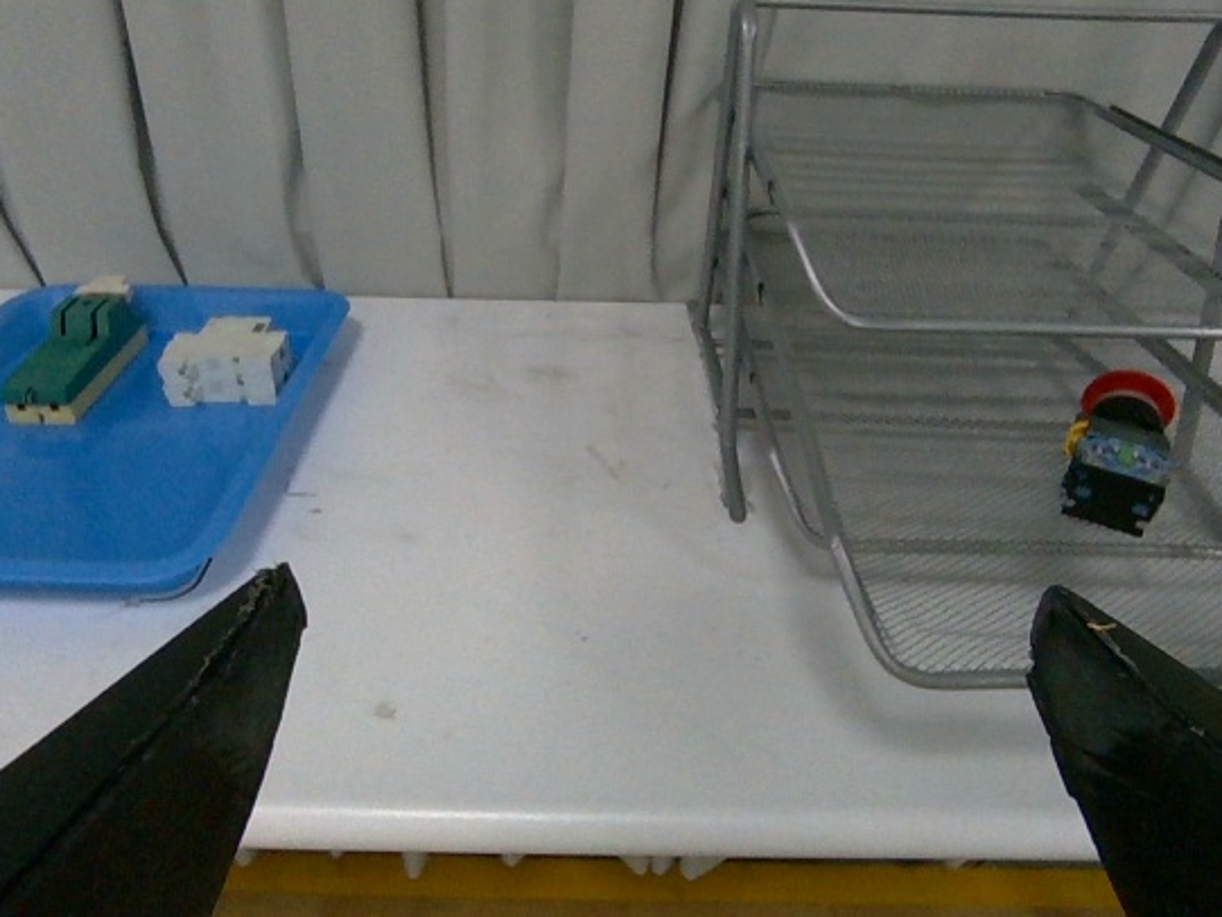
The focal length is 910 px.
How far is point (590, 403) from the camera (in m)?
0.624
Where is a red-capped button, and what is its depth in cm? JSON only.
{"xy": [1119, 446], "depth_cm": 37.7}
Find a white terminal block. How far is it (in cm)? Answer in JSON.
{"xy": [227, 364], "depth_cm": 60.6}
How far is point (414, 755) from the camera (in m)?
0.378
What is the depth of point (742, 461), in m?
0.561
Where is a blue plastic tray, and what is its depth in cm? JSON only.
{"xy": [100, 477], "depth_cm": 54.3}
